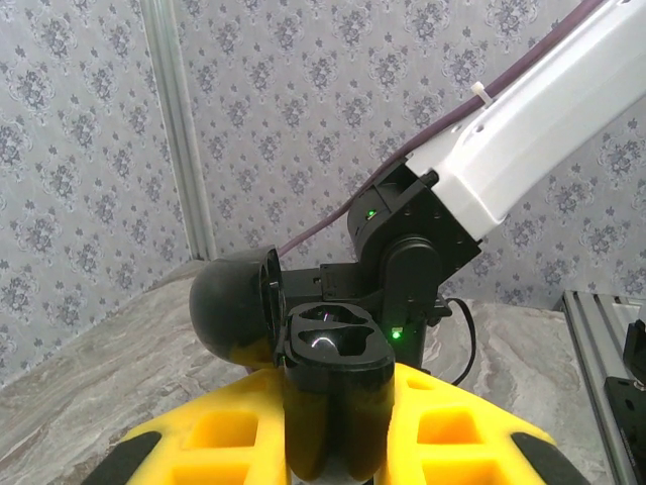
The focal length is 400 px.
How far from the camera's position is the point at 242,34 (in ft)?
2.257

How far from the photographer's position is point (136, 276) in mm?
747

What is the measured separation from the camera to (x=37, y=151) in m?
0.557

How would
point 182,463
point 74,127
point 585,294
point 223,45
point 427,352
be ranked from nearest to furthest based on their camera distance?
point 182,463
point 427,352
point 74,127
point 585,294
point 223,45

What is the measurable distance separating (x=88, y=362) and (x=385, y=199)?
526 millimetres

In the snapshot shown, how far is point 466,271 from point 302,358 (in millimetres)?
700

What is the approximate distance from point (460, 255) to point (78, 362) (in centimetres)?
56.6

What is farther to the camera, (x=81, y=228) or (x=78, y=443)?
(x=81, y=228)

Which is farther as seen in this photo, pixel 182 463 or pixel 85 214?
pixel 85 214

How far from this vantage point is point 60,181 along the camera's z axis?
591 mm

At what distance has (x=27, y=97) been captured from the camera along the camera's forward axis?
538 millimetres

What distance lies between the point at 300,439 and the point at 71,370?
2.000 feet

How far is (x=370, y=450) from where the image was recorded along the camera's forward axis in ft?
0.219

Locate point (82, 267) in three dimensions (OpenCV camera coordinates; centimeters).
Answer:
(-39.9, 3.9, 63.8)

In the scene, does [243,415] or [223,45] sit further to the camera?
[223,45]

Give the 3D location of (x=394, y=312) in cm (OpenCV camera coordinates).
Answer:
(4.0, 4.2, 23.8)

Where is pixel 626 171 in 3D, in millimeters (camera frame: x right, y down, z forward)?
(436, -105, 572)

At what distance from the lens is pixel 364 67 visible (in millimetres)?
641

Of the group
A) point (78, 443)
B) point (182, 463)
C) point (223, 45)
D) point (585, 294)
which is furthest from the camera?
point (223, 45)

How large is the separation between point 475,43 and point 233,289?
2.082 ft

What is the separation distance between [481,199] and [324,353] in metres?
0.189

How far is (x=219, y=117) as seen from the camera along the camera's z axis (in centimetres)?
76.8

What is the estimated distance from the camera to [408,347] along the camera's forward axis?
0.270 m
